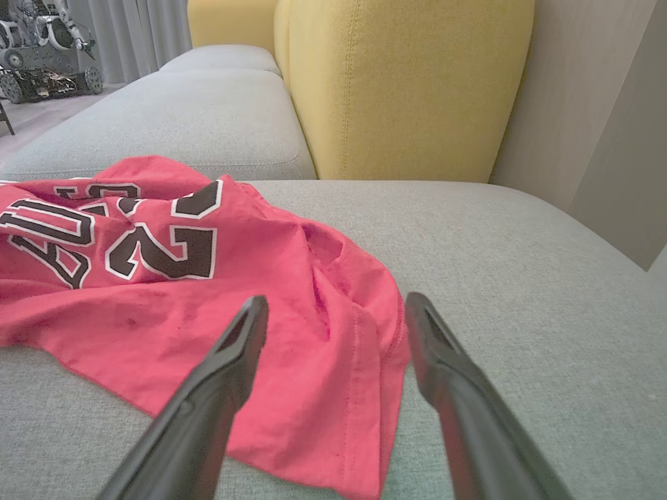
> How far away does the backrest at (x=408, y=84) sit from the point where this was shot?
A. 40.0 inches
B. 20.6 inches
B. 20.6 inches
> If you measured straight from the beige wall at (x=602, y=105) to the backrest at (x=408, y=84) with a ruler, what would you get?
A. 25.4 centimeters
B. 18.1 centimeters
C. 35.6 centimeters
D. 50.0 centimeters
A. 25.4 centimeters
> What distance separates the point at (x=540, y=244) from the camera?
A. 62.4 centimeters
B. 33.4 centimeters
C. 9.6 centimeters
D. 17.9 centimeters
B. 33.4 centimeters
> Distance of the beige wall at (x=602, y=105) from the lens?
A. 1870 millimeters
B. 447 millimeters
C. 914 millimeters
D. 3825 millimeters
B. 447 millimeters
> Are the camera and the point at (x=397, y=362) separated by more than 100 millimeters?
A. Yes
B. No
A. Yes
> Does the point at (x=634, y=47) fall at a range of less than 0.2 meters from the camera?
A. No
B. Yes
A. No
